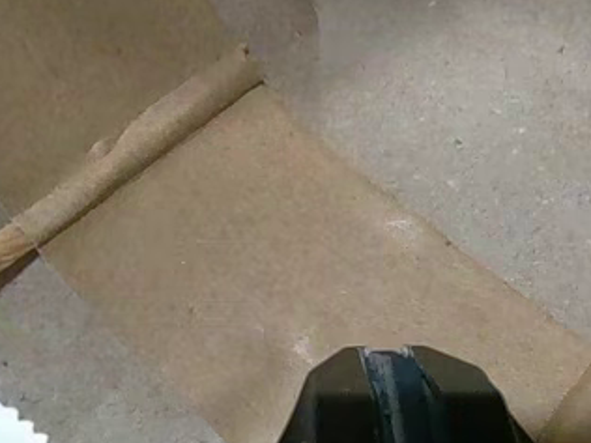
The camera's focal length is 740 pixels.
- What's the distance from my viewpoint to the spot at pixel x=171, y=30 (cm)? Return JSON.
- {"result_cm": 12.4}
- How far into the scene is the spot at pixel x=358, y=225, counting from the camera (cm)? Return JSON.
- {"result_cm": 11.4}
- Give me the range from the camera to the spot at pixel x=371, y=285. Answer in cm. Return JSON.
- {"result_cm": 10.7}
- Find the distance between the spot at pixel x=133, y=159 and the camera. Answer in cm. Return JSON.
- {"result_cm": 11.5}
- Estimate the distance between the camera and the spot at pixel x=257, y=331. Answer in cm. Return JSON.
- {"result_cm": 10.5}
